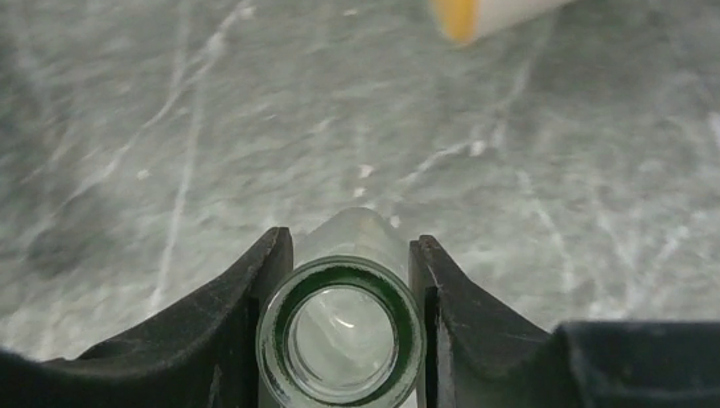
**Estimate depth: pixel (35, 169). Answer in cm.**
About 43.7 centimetres.

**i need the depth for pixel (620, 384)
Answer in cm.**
About 3.3 centimetres.

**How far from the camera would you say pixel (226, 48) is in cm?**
About 42.0 centimetres.

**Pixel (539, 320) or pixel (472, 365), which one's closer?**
Pixel (472, 365).

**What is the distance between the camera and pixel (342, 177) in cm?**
About 40.1 centimetres.

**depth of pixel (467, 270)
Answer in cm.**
About 38.4 centimetres.

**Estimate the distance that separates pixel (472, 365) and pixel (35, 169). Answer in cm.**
About 45.7 centimetres.

